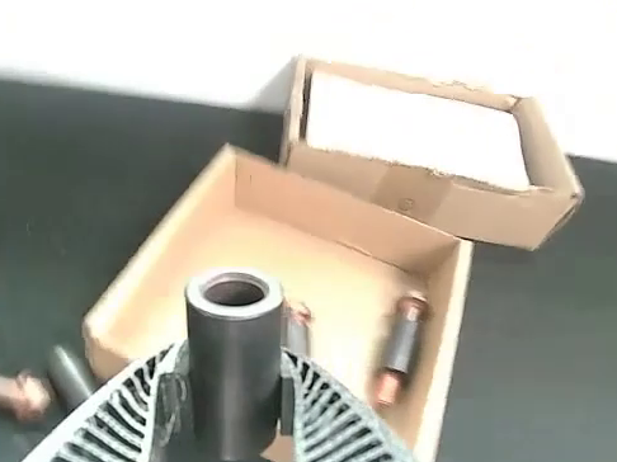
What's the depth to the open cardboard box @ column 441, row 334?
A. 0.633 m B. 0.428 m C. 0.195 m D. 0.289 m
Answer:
D. 0.289 m
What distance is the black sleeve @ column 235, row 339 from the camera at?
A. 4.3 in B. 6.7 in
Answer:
A. 4.3 in
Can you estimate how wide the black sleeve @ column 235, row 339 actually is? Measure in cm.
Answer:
1.8 cm
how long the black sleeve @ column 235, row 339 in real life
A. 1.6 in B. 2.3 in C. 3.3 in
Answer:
A. 1.6 in
